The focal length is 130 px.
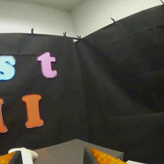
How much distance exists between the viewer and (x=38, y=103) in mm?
1119

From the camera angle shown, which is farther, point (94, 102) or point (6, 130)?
point (94, 102)

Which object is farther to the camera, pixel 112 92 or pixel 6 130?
pixel 112 92

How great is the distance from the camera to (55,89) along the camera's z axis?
1265 mm

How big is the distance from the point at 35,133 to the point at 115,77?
966mm

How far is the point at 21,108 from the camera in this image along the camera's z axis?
997mm

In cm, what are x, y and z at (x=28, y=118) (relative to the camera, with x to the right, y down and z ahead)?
(-45.7, 36.8, 101.9)

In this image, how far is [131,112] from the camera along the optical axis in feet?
3.53

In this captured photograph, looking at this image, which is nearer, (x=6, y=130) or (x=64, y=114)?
(x=6, y=130)

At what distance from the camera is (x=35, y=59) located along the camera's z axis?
3.912 feet

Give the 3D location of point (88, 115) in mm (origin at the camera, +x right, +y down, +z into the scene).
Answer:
(79, 419, 1393)

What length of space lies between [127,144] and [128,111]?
360 millimetres

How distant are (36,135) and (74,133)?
0.43 m

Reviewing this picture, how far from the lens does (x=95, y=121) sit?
1328 mm

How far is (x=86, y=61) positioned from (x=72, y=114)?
27.43 inches

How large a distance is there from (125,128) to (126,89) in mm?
416

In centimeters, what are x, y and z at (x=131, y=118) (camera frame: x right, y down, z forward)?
(46.7, 35.4, 107.1)

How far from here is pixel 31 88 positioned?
1113mm

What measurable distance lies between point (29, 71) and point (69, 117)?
2.188 feet

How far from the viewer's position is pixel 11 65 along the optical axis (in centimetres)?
101.8

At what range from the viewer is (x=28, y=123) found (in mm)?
999
